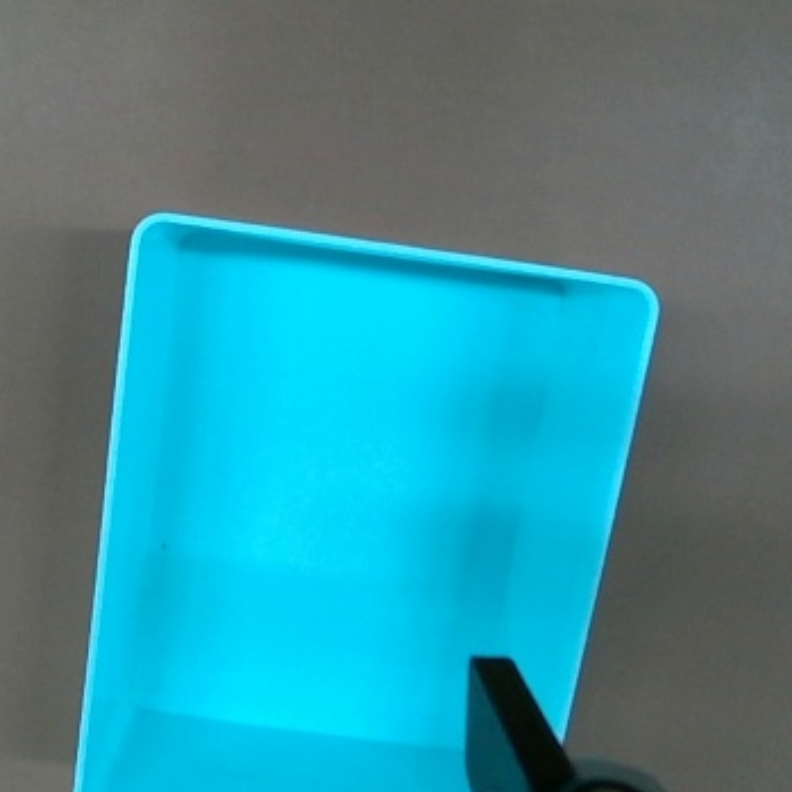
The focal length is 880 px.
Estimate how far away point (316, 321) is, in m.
0.488
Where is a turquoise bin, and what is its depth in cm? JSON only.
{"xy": [368, 448], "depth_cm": 49.8}
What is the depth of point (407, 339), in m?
0.488
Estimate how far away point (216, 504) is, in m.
0.504
